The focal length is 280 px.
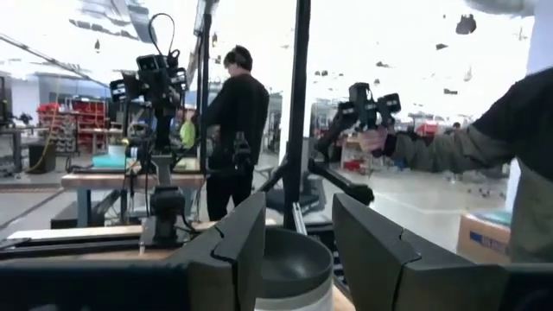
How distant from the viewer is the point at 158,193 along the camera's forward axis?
2.418ft

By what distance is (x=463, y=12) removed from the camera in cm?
408.4

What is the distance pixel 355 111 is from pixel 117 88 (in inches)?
25.56

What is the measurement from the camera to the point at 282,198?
0.865 meters

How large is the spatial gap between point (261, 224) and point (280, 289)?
0.241 meters

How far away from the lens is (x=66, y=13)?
14.784 feet

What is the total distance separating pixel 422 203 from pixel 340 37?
2.983 m

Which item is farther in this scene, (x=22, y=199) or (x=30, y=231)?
(x=22, y=199)

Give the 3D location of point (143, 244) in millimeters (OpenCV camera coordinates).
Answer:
(-348, 221, 714)

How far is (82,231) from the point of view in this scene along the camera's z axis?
2.573ft

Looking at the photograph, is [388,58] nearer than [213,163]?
No

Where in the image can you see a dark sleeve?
(467, 142)

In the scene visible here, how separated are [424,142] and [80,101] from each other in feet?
18.863

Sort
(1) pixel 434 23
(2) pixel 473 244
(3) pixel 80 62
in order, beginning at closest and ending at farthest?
(2) pixel 473 244
(1) pixel 434 23
(3) pixel 80 62

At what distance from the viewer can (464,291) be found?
0.043m

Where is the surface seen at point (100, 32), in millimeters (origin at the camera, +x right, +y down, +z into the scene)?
(-3094, -2187, 4819)

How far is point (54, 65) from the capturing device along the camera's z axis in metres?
4.648

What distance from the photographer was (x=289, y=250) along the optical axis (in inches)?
16.62
